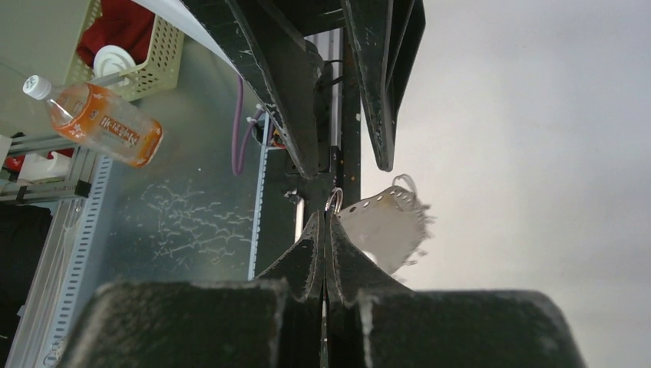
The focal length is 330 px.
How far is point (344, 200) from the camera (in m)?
0.486
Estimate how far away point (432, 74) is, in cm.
49.7
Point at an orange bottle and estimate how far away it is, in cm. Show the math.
Position in the image: (96, 119)
Opposite edges: (77, 143), (105, 88)
Apparent span = sqrt((105 - 77)^2 + (143 - 88)^2) = 62 px
Actual span ≈ 9.5 cm
Depth = focal length * actual span / apparent span = 330 * 9.5 / 62 = 50.6 cm
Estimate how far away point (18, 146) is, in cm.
73.4
